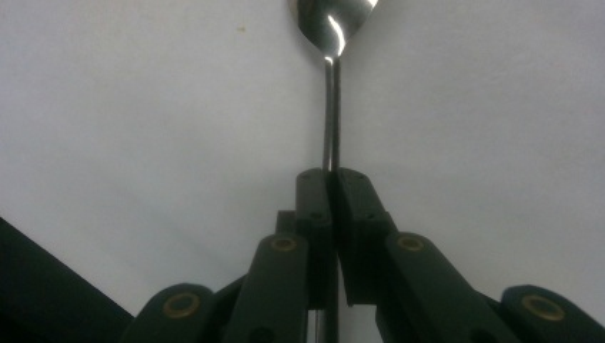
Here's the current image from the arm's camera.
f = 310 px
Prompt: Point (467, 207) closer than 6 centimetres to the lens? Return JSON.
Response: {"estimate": false}

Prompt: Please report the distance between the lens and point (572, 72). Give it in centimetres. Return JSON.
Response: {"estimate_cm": 11.0}

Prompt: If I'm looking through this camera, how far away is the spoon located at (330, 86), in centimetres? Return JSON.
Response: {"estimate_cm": 11.1}

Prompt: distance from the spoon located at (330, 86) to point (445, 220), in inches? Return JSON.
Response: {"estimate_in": 2.6}

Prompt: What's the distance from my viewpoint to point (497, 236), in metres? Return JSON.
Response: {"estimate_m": 0.116}

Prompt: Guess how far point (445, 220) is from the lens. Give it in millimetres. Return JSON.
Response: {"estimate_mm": 116}

